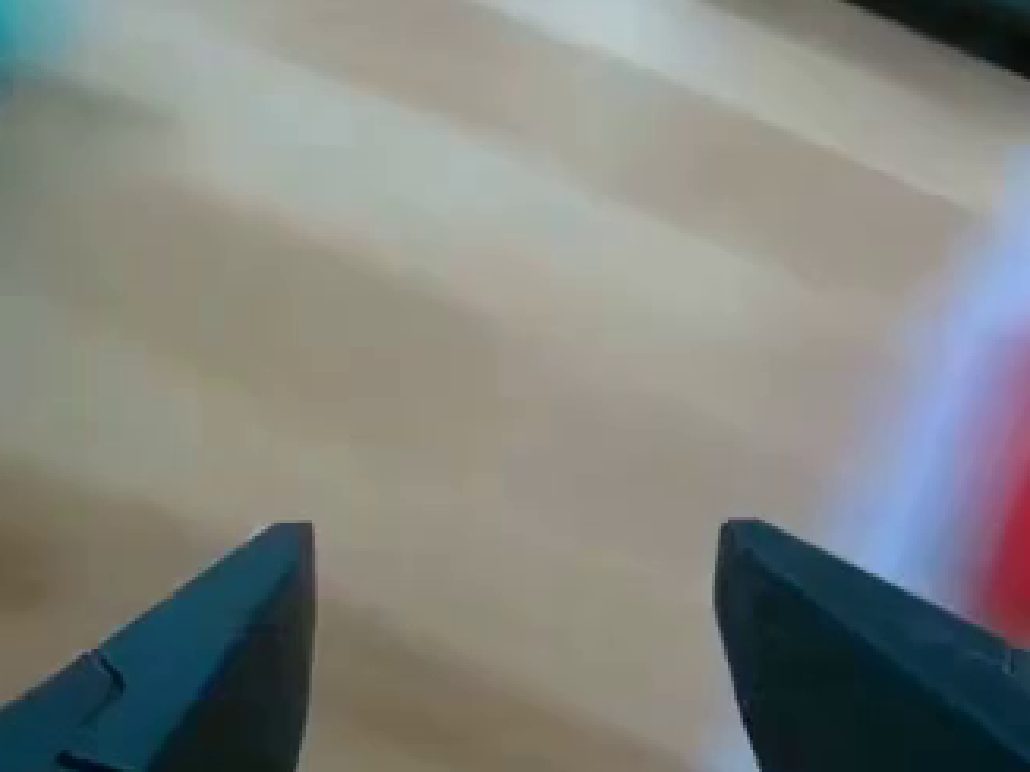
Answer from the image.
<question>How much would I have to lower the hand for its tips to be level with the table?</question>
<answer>10.8 cm.</answer>
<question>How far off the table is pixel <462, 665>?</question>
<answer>0.0 cm.</answer>
